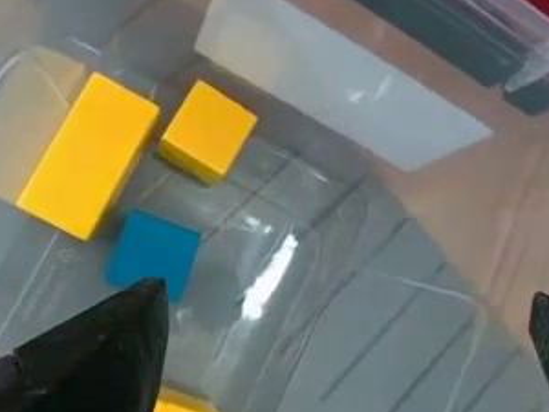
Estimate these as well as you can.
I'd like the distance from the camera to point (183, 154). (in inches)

It's about 10.0 inches away.

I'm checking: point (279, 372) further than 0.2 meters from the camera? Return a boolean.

true

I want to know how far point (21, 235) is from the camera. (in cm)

Somewhere near 25.7 centimeters.

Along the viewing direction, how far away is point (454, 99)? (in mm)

I'd say 197 millimeters.

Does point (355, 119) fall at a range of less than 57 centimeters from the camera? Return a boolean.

true

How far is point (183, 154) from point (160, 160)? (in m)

It's about 0.025 meters.

